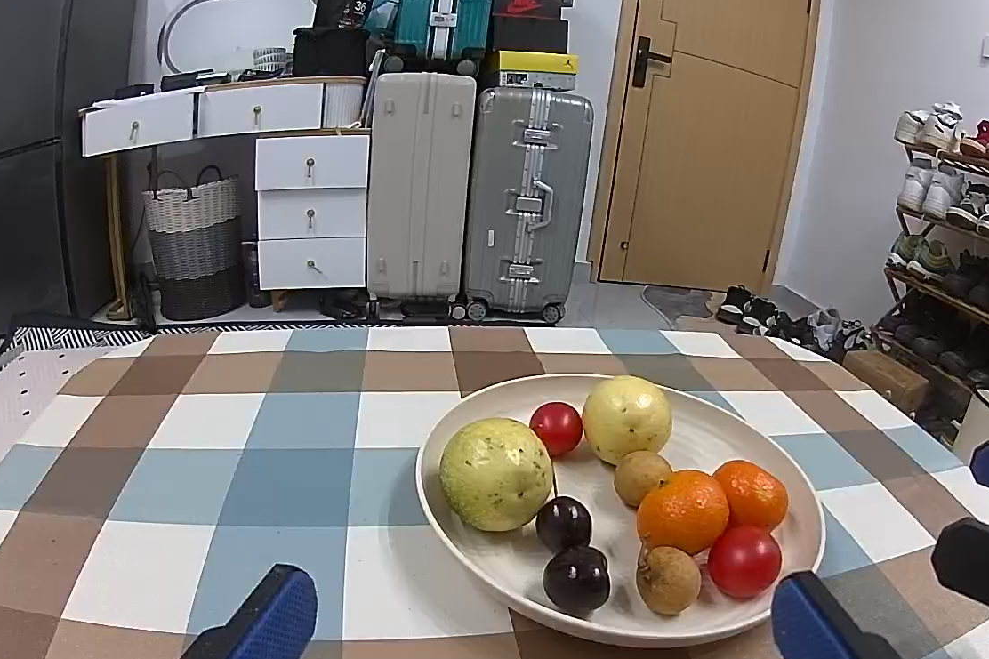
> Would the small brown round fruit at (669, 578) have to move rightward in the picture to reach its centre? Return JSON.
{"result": "no"}
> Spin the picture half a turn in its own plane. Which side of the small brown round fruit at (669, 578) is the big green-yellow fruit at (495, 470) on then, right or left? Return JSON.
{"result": "right"}
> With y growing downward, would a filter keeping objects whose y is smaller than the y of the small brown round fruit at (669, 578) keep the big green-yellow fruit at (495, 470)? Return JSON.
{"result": "yes"}
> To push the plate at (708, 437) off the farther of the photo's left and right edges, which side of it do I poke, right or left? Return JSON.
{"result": "right"}
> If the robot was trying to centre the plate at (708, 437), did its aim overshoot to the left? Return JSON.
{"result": "yes"}
